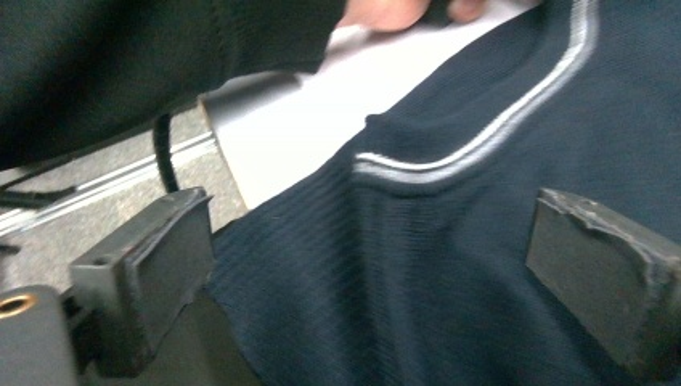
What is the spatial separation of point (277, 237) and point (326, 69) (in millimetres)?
110

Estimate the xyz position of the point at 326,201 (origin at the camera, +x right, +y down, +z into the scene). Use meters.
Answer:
(-0.005, 0.004, 0.135)

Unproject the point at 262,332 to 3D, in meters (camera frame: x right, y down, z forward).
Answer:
(-0.025, 0.046, 0.114)

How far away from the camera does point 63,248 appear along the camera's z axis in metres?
0.950

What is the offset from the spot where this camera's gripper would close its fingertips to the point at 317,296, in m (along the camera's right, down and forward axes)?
(-0.016, 0.028, 0.004)

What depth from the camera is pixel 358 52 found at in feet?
0.667

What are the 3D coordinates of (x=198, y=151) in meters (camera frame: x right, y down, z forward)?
(-0.441, -0.127, 1.087)

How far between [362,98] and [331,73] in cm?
2.8

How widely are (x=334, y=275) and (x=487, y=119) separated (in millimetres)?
90

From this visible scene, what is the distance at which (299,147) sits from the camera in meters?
0.167

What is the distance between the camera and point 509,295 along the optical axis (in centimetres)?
10.7

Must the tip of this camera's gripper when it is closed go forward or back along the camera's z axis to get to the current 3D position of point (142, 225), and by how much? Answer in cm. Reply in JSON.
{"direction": "back", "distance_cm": 3.9}

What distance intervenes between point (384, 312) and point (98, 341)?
7.7 cm

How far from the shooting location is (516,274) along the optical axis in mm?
110

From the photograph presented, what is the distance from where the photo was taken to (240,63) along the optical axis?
0.505 feet

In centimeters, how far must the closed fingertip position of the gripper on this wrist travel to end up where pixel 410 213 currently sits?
2.2

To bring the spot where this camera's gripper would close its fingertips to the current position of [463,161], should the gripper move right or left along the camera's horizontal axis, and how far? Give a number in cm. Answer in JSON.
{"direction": "right", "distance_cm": 3.8}

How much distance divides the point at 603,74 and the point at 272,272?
17.1 centimetres

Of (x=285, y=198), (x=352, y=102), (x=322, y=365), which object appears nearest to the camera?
(x=322, y=365)

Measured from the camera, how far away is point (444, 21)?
206mm

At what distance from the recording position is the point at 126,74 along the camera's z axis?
0.127 m

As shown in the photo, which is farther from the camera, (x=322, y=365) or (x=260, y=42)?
(x=260, y=42)

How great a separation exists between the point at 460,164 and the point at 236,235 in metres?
0.088

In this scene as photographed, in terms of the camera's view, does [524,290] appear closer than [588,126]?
Yes

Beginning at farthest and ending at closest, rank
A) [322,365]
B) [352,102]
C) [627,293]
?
[352,102] > [322,365] > [627,293]

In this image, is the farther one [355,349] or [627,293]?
[355,349]

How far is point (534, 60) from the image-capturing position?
171 mm
